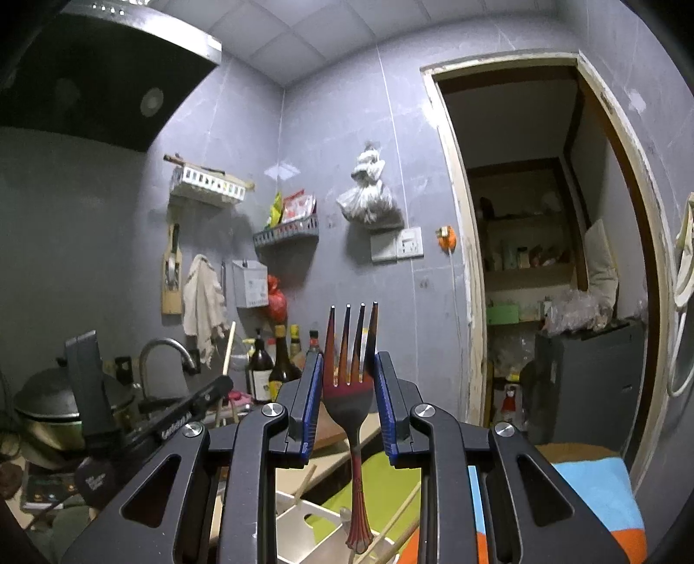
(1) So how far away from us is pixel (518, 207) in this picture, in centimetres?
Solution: 166.4
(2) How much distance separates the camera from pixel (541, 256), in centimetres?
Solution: 157.0
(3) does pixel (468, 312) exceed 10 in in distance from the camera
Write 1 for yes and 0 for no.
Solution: 1
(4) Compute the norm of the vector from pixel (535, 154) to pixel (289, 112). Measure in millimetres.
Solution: 1789
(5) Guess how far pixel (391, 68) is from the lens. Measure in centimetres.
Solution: 84.4
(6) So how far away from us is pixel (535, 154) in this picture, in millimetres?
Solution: 1458
